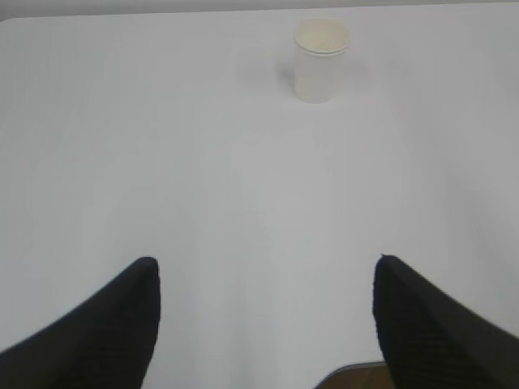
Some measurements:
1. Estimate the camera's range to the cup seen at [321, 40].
50.9 cm
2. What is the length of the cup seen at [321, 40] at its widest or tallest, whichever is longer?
10.2 cm
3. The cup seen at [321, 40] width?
5.3 cm
